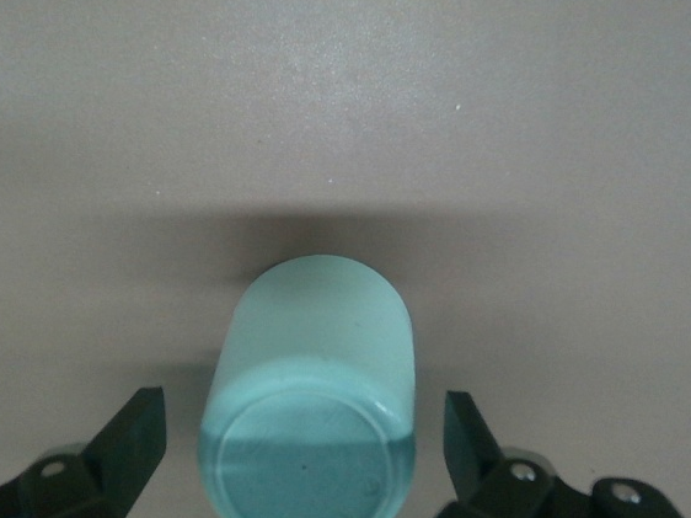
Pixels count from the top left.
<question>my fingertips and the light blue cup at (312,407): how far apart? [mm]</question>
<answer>52mm</answer>
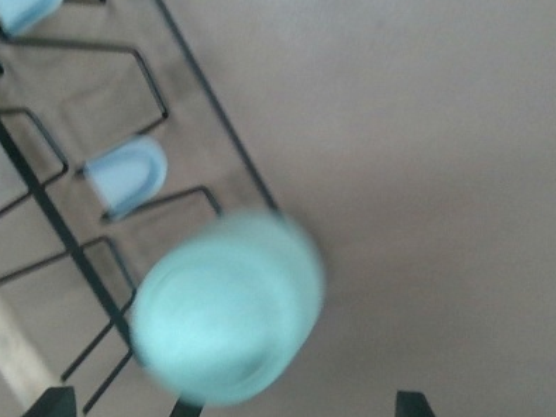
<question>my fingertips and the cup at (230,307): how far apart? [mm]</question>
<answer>66mm</answer>
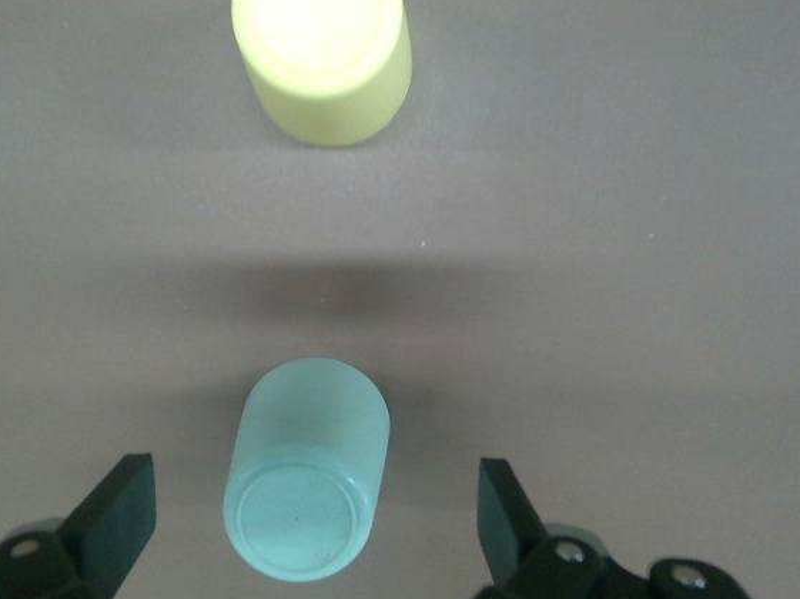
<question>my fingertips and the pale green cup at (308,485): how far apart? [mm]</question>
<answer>42mm</answer>
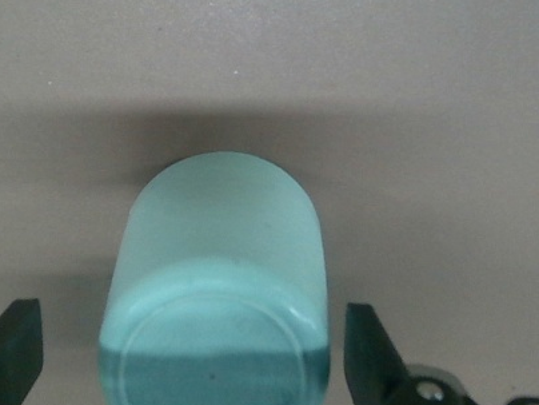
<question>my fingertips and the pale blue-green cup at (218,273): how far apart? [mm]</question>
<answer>54mm</answer>
